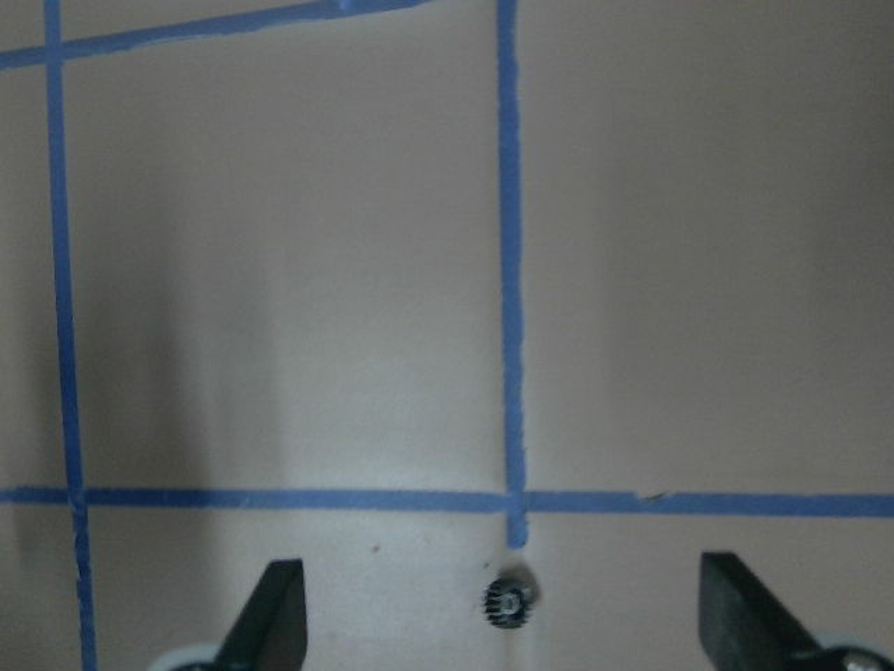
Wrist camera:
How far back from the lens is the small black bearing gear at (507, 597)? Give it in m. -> about 0.308 meters
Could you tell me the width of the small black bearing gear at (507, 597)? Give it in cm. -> about 2.1 centimeters
